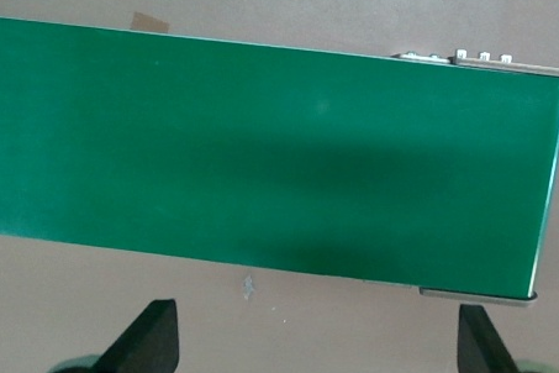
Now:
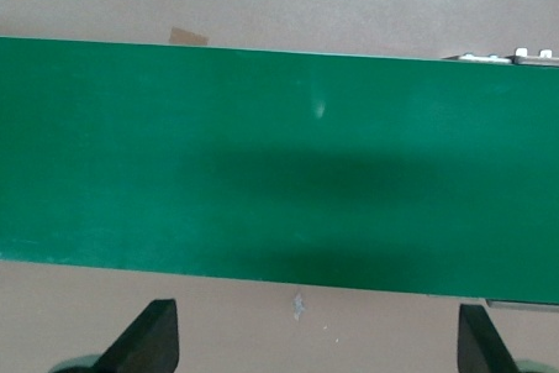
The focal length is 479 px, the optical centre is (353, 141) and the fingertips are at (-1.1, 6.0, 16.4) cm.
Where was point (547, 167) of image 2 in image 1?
[481, 165]
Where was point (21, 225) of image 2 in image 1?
out of view
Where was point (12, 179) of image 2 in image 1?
out of view
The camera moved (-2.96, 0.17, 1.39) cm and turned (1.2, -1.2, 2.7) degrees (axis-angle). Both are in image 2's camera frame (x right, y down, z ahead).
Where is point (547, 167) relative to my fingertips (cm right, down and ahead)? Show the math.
In image 1: (481, 165)
Lens distortion: small
Without the rotation = (481, 165) rotated by (-1.2, 1.2, -2.7) degrees = (493, 169)
Parallax in x = 493 − 547 = -54 px
Pixels from centre = 493 − 353 = 140 px
Depth = (focal length × move right − pixels from centre × move ahead) ÷ parallax = (479 × (-2.96) − 140 × 1.39) ÷ (-54) = (-1417.84 − 194.6) ÷ (-54) = -1612.44 ÷ (-54) = 29.9 cm
Right of the camera = (x − centre x) × depth ÷ focal length = (547 − 353) × 29.9 ÷ 479 = 12.1 cm
Down from the camera = (y − centre y) × depth ÷ focal length = (167 − 141) × 29.9 ÷ 479 = 1.6 cm
From the fingertips = (right, down, depth) − fingertips = (12.1, 1.6, 29.9) − (-1.1, 6.0, 16.4) = (13.2, -4.4, 13.5) cm
If I closed now, would that point be between the fingertips? no
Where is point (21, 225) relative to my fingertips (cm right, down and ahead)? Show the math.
In image 1: out of view, so can't triangulate
Estimated depth ≈ 31.2 cm
Right of the camera ≈ -21.9 cm
Down from the camera ≈ 5.5 cm
From the fingertips = (right, down, depth) − fingertips = (-21.9, 5.5, 31.2) − (-1.1, 6.0, 16.4) = (-20.8, -0.5, 14.8) cm
If I closed now, would that point be between the fingertips? no
